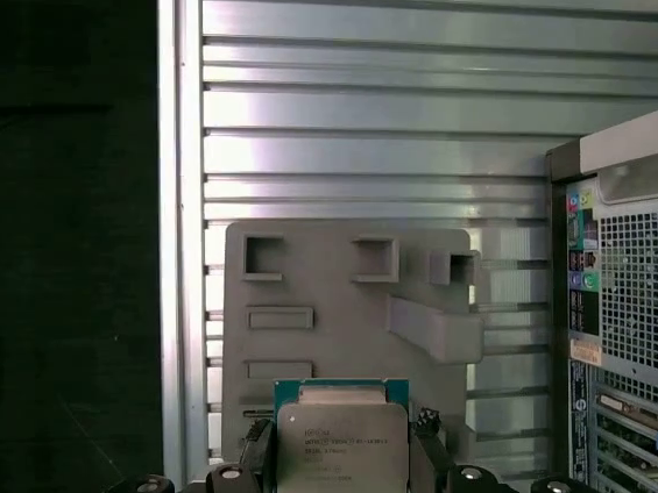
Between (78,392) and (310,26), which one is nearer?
(310,26)

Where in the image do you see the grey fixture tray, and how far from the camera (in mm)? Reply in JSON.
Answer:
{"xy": [338, 309], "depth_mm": 403}

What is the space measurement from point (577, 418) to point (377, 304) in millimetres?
212

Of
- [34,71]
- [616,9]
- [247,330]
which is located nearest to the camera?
[247,330]

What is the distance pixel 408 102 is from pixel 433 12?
0.288 ft

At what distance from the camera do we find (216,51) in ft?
1.312

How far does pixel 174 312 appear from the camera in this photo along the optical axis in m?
0.389

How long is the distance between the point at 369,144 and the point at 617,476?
1.167 feet

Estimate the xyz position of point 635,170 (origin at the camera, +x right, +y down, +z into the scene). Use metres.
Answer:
(0.226, -0.056, 0.347)

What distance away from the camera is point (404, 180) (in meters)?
0.422

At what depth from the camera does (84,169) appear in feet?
3.774

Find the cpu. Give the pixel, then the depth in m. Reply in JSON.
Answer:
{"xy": [341, 466], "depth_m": 0.147}

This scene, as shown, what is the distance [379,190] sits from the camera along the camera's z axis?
41.8 cm

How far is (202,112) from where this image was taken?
1.301 feet

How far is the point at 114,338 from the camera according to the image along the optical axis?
115.3 cm

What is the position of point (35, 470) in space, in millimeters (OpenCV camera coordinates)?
(-747, 571, 1123)

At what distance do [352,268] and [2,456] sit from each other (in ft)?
3.990

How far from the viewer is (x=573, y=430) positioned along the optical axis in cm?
42.1
